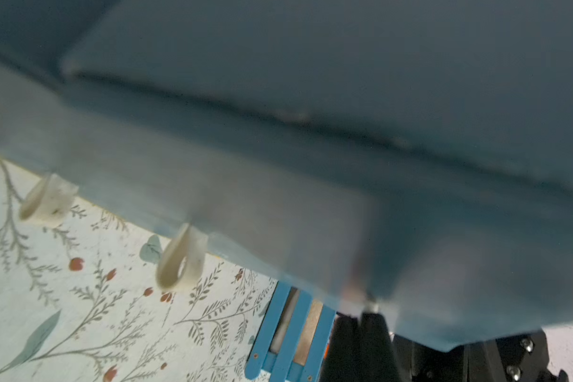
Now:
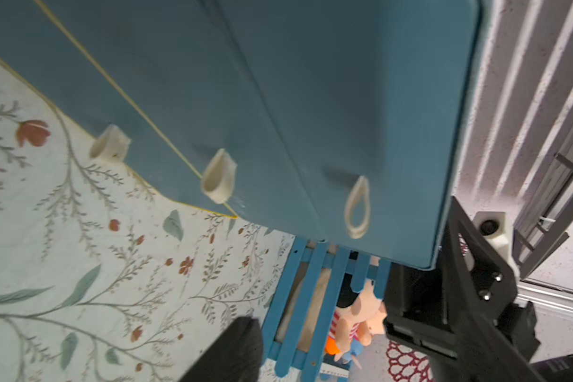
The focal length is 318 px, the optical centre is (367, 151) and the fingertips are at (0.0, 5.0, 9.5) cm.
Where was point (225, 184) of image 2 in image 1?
[192, 266]
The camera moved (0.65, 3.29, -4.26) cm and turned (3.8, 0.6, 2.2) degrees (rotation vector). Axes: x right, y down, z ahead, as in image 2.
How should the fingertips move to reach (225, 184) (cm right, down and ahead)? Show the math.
Match in image 1: (192, 266)
Lens distortion: small
Without the rotation = (192, 266) rotated by (-3.8, -0.6, -2.2) degrees = (188, 298)
Shift in y = 298 − 184 = 114 px
Pixels from centre = 298 − 151 = 147 px
Depth = (focal length × move down − pixels from centre × move ahead) / shift = (318 × 3.29 − 147 × (-4.26)) / 114 = (1046.22 − (-626.22)) / 114 = 1672.44 / 114 = 14.7 cm
Right of the camera = (x − centre x) × depth / focal length = (225 − 367) × 14.7 / 318 = -6.6 cm
Down from the camera = (y − centre y) × depth / focal length = (184 − 151) × 14.7 / 318 = 1.5 cm
From the fingertips = (right, down, depth) − fingertips = (-6.6, 1.5, 14.7) − (0.0, 5.0, 9.5) = (-6.6, -3.5, 5.2) cm
Between the fingers? no
